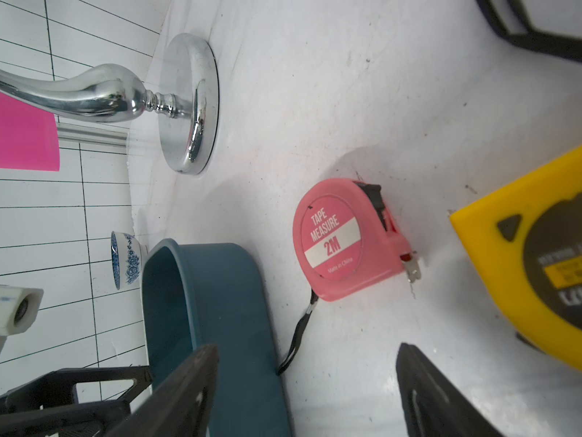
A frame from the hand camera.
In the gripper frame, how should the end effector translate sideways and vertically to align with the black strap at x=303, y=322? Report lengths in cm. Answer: left: 0.4 centimetres; down: 5.0 centimetres
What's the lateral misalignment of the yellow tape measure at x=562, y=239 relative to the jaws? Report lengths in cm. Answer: right: 6.6 centimetres
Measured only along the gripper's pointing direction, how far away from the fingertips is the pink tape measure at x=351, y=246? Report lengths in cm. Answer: 3.8 centimetres
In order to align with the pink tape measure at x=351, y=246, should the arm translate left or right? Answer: right
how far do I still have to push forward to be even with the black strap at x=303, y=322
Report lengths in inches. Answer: 2.4 inches
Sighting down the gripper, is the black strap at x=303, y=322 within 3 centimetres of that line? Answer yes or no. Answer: no
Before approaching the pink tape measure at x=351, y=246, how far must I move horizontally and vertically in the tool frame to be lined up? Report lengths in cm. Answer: right: 2.1 centimetres; up: 2.3 centimetres
